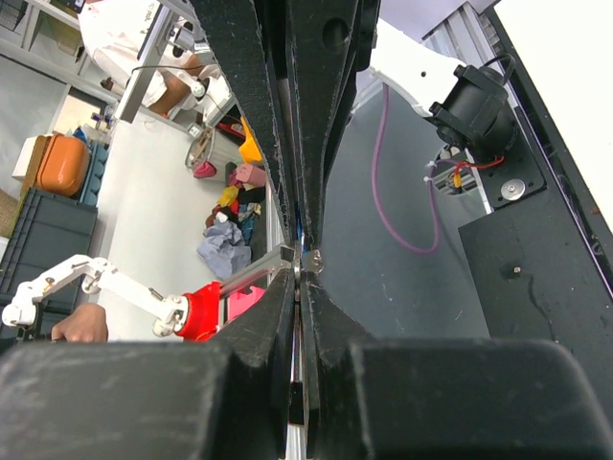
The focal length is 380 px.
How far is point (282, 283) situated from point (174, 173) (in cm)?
270.6

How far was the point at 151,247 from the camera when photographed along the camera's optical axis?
2.287 m

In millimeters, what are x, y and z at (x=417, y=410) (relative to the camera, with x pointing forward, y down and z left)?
(29, 14, -9)

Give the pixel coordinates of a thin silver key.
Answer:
[313, 257]

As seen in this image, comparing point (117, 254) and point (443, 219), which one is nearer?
point (443, 219)

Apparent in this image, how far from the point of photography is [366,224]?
2.228ft

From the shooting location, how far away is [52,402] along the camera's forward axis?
0.029 metres

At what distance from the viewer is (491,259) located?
0.486 metres

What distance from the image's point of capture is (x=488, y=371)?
31mm

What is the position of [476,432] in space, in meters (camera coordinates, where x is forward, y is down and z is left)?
(0.028, 0.015, -0.013)

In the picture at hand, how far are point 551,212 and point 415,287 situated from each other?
0.673ft

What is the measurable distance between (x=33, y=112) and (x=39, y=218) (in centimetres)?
98.6

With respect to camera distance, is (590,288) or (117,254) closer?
(590,288)

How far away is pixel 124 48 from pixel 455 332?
128.4cm

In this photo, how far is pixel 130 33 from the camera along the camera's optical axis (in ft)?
3.982

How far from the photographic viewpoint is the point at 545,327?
0.418 m

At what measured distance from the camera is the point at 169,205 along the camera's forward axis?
2498 mm

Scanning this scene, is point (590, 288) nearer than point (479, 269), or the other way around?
point (590, 288)
